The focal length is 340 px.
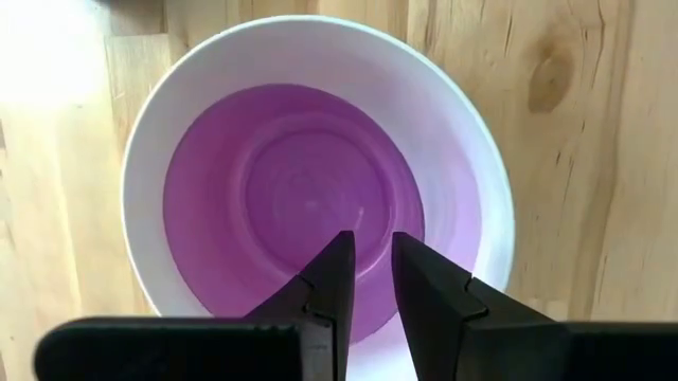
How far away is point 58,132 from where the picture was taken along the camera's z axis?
0.229m

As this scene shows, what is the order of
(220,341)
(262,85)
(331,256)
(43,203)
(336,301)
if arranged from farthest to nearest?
(43,203) → (262,85) → (331,256) → (336,301) → (220,341)

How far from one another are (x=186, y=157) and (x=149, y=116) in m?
0.025

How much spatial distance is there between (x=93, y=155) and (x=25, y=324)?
0.161m

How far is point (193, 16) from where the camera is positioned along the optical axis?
0.639 ft

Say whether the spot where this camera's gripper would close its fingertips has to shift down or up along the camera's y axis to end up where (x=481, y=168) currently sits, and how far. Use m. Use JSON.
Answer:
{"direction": "up", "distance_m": 0.028}

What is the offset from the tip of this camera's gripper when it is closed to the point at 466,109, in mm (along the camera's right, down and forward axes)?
(32, -48, 6)

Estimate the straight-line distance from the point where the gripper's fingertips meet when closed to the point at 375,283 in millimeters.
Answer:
79

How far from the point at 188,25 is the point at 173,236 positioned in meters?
0.122

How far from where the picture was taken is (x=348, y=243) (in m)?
0.096

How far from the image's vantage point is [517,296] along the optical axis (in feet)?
0.604

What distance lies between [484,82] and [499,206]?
80mm

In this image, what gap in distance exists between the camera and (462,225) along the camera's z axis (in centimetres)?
14.0

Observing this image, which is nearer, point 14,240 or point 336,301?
point 336,301

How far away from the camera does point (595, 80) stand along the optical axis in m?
0.159

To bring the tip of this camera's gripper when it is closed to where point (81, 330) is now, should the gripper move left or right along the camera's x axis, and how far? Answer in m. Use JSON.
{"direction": "left", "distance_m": 0.036}

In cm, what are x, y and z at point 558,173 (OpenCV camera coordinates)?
(10.8, -1.0, 16.9)

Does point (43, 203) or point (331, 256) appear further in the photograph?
point (43, 203)

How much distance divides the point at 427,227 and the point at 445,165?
0.121 feet

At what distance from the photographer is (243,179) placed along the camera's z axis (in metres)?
0.189

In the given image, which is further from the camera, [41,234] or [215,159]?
[41,234]

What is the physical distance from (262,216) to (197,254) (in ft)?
0.129

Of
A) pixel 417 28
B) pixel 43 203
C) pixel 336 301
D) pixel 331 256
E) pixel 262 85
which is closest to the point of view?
pixel 336 301

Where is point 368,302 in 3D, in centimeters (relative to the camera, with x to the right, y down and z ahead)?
(1.4, 5.6, 17.8)

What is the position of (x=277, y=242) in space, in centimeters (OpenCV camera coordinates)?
(-3.7, 2.8, 19.7)

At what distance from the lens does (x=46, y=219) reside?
0.246 meters

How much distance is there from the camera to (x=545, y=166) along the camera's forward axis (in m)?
0.170
